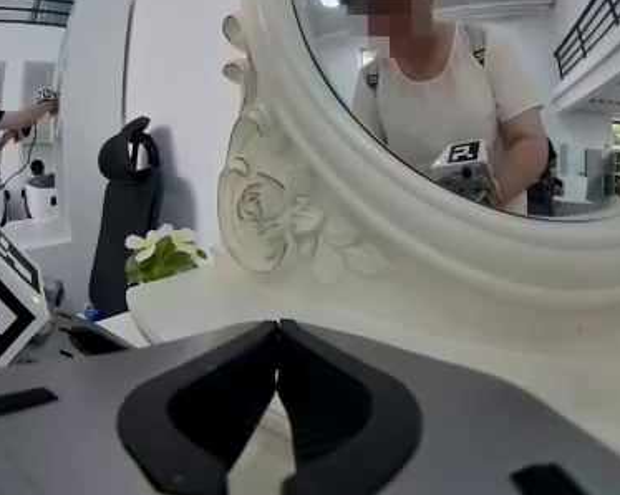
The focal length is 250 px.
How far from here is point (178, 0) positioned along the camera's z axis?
1.426 feet

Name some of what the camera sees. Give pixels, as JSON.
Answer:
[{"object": "large oval mirror", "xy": [499, 27]}]

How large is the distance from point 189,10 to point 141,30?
0.438 metres

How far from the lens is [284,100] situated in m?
0.200

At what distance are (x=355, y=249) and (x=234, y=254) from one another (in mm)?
158

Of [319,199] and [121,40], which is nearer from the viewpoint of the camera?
[319,199]

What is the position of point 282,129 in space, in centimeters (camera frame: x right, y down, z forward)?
(-2.5, -11.1, 21.7)

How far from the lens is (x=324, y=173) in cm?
20.1

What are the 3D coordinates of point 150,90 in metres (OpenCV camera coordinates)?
(-0.510, -0.486, 0.598)

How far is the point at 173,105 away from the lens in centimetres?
51.9

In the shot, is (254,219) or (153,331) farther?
(254,219)

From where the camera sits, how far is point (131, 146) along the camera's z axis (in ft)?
1.579

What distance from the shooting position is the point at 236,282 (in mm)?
306

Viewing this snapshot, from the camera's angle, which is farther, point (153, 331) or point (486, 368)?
point (153, 331)

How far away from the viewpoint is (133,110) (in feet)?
2.308

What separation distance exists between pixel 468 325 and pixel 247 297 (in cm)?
21.2

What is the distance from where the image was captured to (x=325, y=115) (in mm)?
184

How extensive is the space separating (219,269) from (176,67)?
0.558 meters
